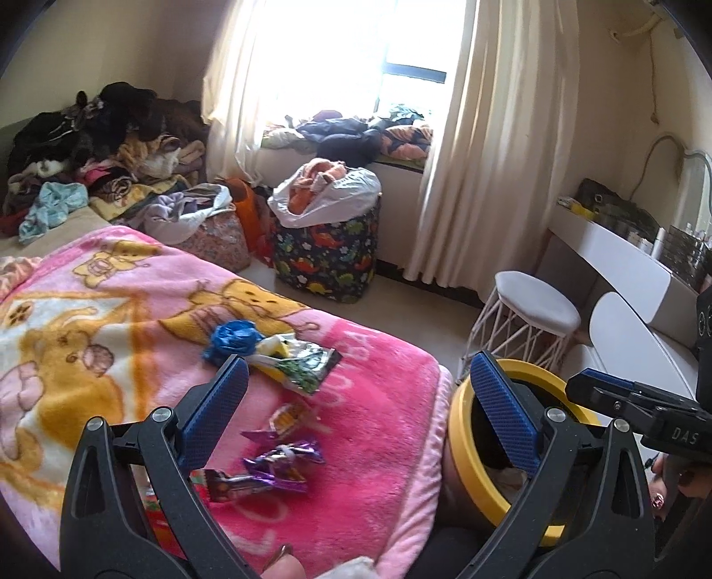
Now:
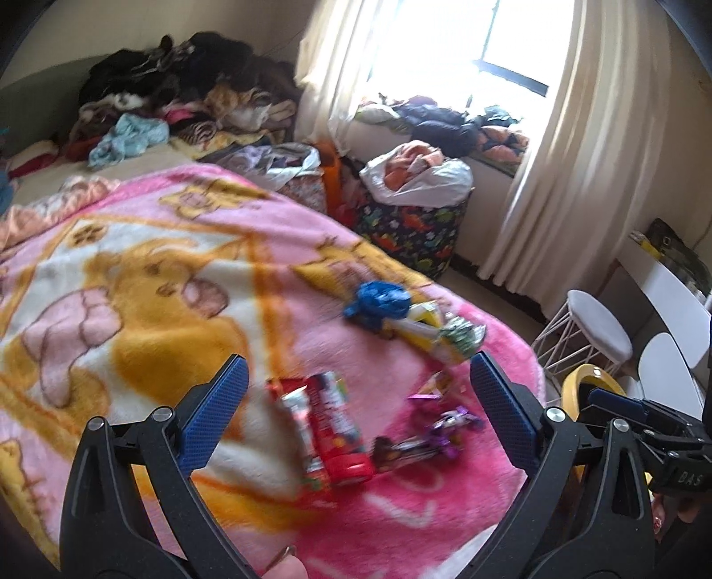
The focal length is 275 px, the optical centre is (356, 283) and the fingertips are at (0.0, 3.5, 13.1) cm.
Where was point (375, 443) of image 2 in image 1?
[206, 475]
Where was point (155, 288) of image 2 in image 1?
[65, 357]
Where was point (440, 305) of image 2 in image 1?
[302, 332]
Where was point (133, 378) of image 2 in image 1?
[52, 431]
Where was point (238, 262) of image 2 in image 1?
[122, 324]
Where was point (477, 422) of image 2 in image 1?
[313, 455]
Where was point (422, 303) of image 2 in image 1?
[277, 335]
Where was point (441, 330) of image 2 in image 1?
[279, 362]
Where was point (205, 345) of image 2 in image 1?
[92, 400]
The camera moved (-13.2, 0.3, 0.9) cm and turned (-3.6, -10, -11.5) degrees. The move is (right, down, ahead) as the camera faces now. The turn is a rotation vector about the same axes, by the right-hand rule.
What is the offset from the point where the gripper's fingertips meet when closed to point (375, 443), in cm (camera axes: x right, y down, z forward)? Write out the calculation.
Match in image 1: (206, 475)
Lens distortion: too large to triangulate
Depth by eye ≈ 17.5 cm
Right of the camera ≈ 1.4 cm
Down from the camera ≈ 11.6 cm
From the fingertips = (right, down, depth) − fingertips = (1.4, 11.6, 17.5) − (0.0, 3.5, 13.1) = (1.4, 8.1, 4.4) cm
If I closed now, would that point be between the fingertips? no
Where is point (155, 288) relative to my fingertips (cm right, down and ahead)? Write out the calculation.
Match in image 1: (65, 357)
Lens distortion: too large to triangulate
Depth by eye ≈ 25.7 cm
Right of the camera ≈ -23.3 cm
Down from the camera ≈ 0.6 cm
From the fingertips = (right, down, depth) − fingertips = (-23.3, 0.6, 25.7) − (0.0, 3.5, 13.1) = (-23.3, -2.9, 12.6) cm
If I closed now, would that point be between the fingertips? no
